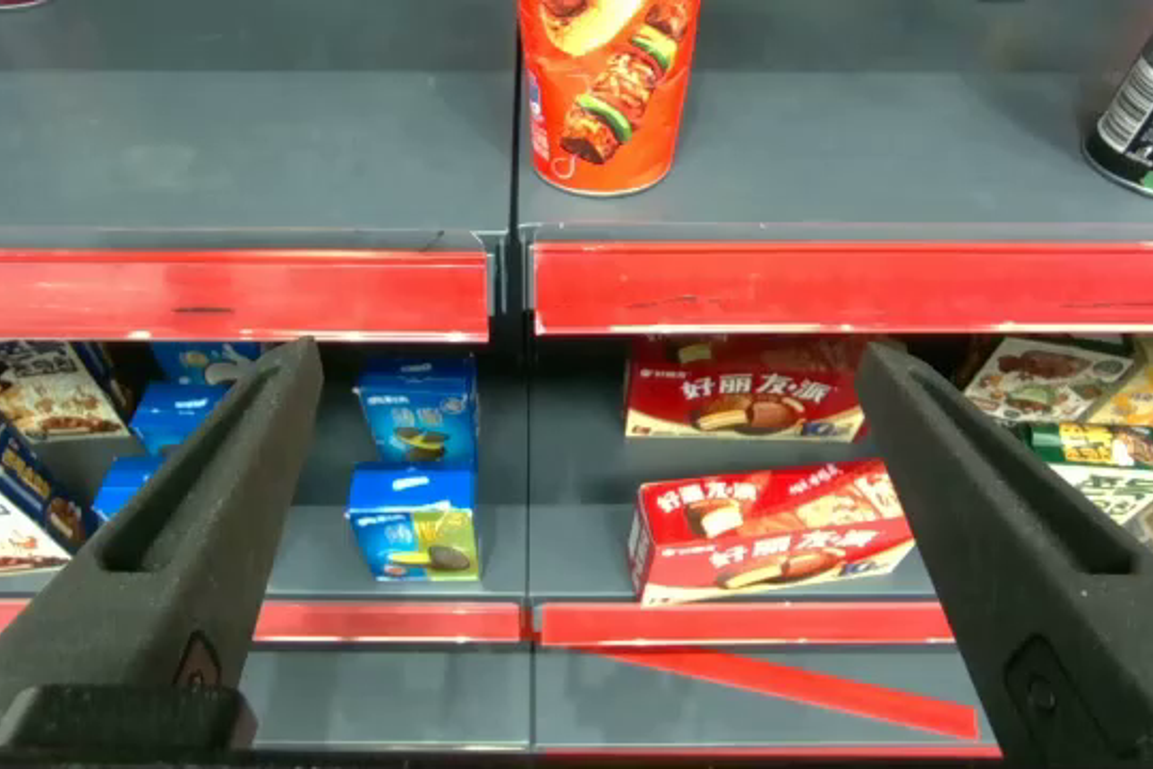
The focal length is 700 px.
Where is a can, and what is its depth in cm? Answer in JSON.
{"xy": [605, 45], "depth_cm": 26.4}
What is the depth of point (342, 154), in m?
0.328
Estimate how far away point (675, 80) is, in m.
0.280
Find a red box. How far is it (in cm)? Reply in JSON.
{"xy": [748, 532], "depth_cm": 52.3}
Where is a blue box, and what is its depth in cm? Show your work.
Position in the image: (411, 500)
Opposite edges: (351, 522), (472, 522)
Apparent span = 472 - 351 = 121 px
Physical span: about 9.2 cm
Distance = focal length * physical span / apparent span = 700 * 9.2 / 121 = 53.2 cm
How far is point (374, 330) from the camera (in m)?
0.307
